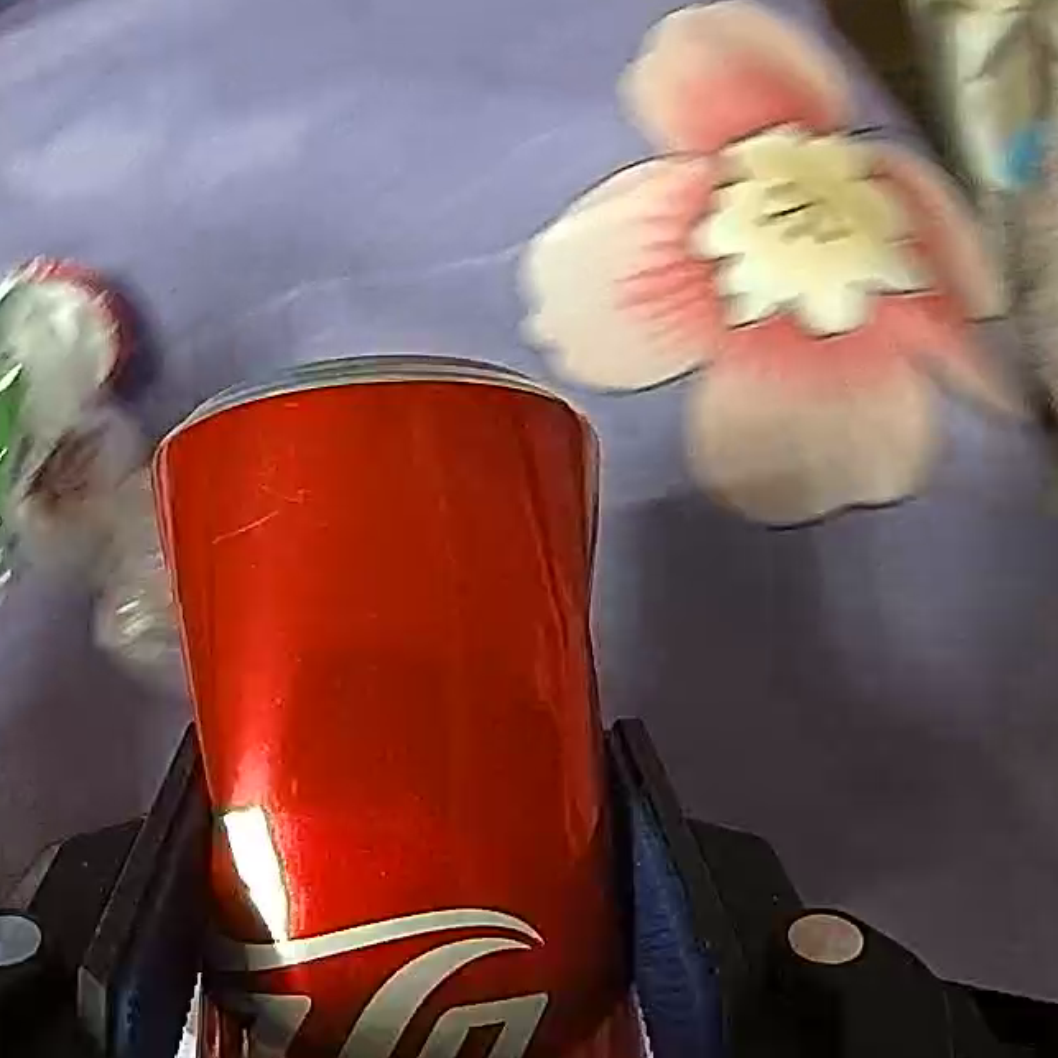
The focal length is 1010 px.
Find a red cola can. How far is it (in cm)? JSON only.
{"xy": [399, 756], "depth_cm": 9.2}
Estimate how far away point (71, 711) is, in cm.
27.1
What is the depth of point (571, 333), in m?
0.264
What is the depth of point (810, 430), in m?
0.220
